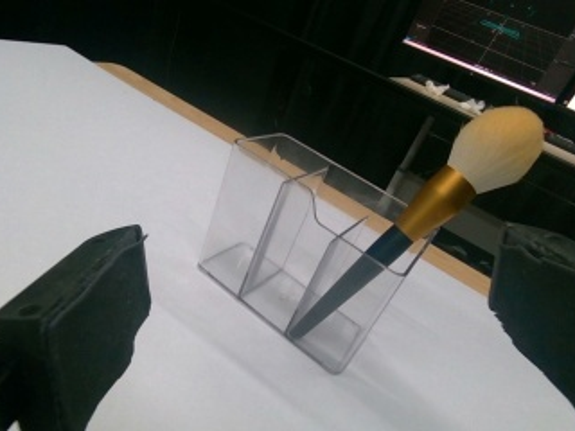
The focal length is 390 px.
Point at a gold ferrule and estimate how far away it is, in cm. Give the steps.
Pixel: (446, 194)
Opposite edges: (406, 233), (462, 177)
Size in pixels = sqrt((462 - 406)^2 + (233 - 177)^2) = 79 px
Physical size: about 4.5 cm
Depth = focal length * physical size / size in pixels = 390 * 4.5 / 79 = 22.2 cm
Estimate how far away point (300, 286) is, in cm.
24.3
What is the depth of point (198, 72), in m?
1.541
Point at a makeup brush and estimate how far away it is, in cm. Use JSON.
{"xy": [498, 140], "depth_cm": 20.8}
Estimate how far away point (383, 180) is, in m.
1.931
